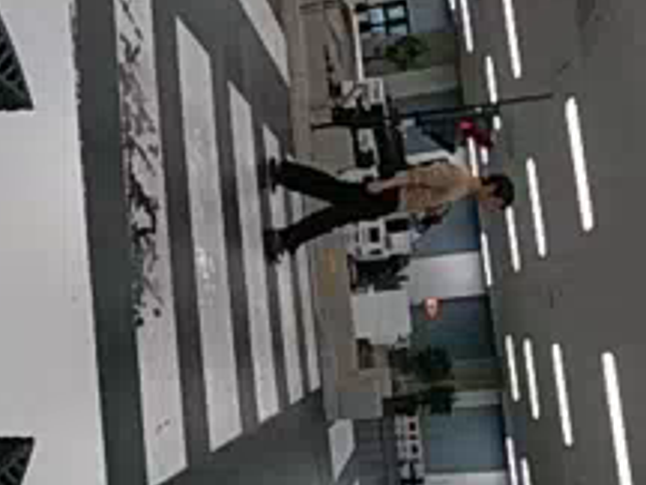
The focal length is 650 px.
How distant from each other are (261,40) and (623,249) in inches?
135.92

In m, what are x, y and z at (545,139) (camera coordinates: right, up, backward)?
(2.536, 1.180, -7.795)

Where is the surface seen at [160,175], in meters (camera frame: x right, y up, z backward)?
(-0.741, 0.304, -2.900)

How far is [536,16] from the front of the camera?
7.587 meters

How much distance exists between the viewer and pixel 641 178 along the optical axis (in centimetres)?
487.8

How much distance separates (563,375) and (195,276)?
6226 millimetres

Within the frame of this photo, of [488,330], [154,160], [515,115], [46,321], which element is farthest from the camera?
[488,330]

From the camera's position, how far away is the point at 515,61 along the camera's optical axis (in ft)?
29.124

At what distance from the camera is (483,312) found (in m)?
14.697

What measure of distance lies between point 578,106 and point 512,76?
309.7 centimetres

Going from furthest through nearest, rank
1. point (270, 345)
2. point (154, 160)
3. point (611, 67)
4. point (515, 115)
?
point (515, 115), point (611, 67), point (270, 345), point (154, 160)

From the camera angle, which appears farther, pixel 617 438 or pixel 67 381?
pixel 617 438

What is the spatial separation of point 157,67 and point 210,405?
165.9 centimetres

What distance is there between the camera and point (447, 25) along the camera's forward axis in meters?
14.379

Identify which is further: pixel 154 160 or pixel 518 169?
pixel 518 169

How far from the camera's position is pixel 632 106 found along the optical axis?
4.925m

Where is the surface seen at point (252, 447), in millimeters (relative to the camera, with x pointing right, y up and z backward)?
(-424, -1225, -3809)

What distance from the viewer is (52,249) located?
58.6 centimetres

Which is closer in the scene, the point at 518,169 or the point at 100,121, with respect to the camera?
the point at 100,121

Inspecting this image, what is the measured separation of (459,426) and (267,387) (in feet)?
36.427

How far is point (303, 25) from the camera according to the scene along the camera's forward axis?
285.52 inches

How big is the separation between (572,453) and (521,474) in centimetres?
480.1

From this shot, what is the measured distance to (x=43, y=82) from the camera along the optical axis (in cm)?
61.2
